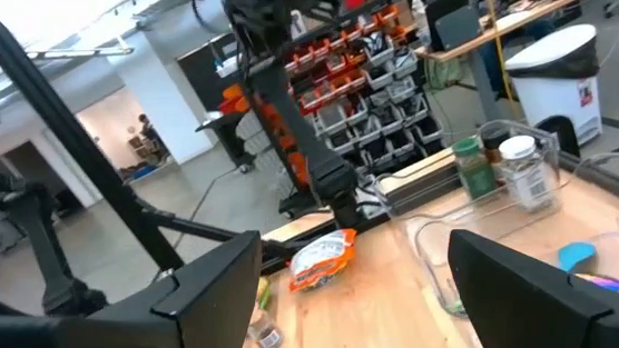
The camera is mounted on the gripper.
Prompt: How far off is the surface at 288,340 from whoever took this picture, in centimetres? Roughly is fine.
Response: 54 centimetres.

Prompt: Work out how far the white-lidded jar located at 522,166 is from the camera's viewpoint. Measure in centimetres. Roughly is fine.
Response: 50 centimetres.

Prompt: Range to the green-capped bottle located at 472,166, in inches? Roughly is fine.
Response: 23 inches.

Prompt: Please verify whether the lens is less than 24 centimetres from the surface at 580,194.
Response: Nope.

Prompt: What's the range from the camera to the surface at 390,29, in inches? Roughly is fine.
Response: 85 inches.

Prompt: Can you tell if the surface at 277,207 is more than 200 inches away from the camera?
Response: Nope.

